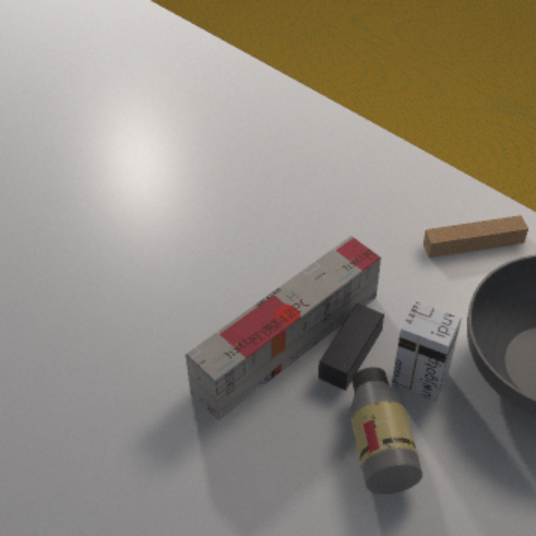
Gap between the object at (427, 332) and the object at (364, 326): 30 millimeters
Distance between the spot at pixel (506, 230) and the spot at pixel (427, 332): 208 millimeters
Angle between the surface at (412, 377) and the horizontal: 90°
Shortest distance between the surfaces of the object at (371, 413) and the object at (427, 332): 9 millimeters
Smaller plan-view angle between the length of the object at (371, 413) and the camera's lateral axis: 82°
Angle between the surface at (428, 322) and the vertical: 90°
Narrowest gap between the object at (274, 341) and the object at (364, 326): 4 millimeters
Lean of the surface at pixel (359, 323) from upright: 90°
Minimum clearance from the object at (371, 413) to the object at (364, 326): 5 millimeters
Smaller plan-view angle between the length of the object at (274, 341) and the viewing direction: 48°
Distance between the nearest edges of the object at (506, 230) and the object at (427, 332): 124 millimeters
